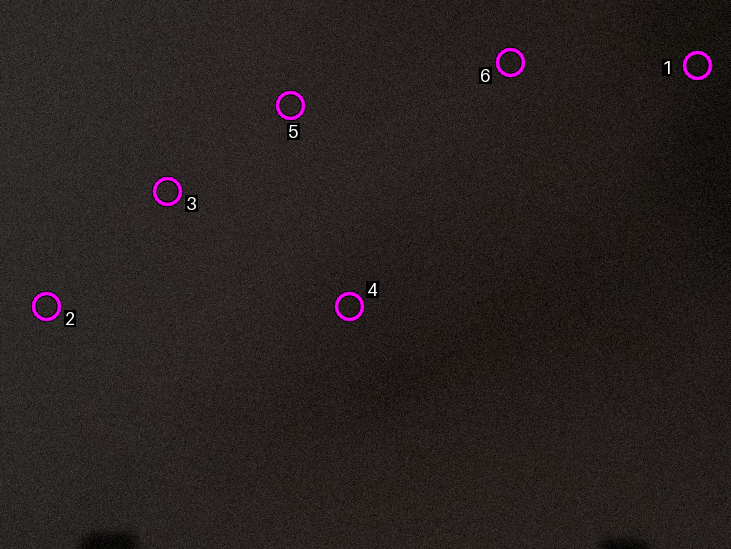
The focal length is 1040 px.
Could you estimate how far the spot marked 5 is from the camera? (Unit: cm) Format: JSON {"estimate_cm": 20.1}
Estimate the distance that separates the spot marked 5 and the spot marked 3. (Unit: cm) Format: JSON {"estimate_cm": 3.0}
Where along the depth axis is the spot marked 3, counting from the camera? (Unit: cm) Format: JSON {"estimate_cm": 20.6}
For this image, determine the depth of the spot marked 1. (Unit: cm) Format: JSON {"estimate_cm": 19.5}
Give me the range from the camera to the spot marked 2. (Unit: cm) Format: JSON {"estimate_cm": 21.3}
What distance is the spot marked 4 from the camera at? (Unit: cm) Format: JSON {"estimate_cm": 21.0}
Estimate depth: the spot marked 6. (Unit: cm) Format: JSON {"estimate_cm": 19.7}
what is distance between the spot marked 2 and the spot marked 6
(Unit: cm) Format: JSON {"estimate_cm": 10.4}
